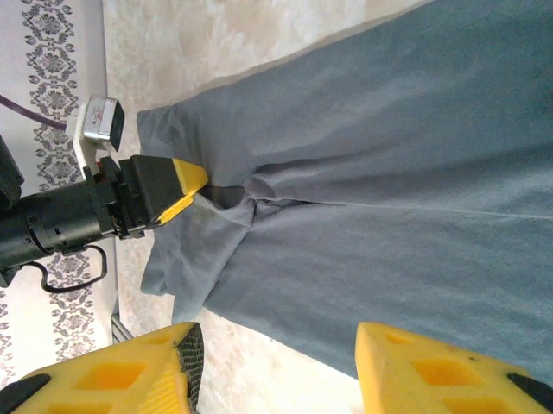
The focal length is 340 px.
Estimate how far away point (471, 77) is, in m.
0.173
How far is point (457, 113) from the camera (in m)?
0.179
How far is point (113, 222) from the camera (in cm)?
27.9
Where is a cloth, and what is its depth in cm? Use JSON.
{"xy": [384, 159], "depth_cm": 21.3}
